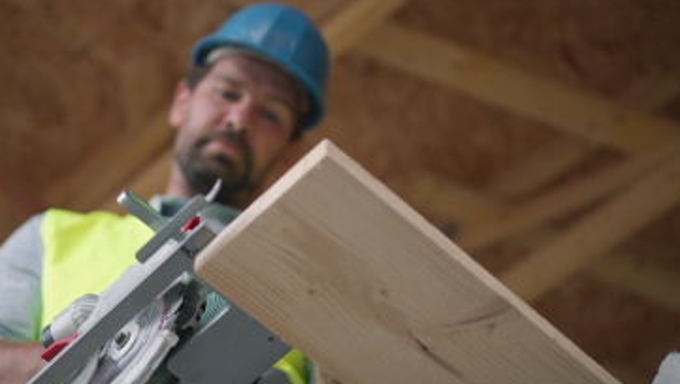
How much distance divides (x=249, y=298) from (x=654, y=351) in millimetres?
2771

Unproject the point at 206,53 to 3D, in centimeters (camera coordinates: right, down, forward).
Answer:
(-34, -35, 278)

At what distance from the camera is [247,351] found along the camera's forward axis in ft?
4.12

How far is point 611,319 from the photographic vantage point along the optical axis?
11.4ft

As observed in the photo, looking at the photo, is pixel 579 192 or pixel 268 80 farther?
pixel 579 192

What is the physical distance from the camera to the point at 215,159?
8.02 ft

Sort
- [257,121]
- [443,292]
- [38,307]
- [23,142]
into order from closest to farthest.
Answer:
[443,292], [38,307], [257,121], [23,142]

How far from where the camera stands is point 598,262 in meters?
3.33

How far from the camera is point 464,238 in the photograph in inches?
131

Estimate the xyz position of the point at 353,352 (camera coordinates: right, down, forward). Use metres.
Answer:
(0.01, 0.15, 1.04)

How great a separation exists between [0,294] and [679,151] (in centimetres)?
181

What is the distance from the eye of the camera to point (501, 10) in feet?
10.3

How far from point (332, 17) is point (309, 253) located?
2.02 metres

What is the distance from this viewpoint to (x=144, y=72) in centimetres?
315

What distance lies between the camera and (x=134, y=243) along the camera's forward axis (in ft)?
6.88

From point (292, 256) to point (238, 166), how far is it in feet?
4.89

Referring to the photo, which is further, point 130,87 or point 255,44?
point 130,87

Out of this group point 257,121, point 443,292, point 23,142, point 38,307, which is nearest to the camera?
point 443,292

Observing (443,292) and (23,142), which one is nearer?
(443,292)

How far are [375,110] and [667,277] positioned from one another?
1.01 meters

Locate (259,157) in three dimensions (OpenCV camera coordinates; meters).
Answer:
(-0.18, -0.08, 2.48)

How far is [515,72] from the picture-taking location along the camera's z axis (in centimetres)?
314

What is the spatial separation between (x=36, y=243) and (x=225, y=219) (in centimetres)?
40
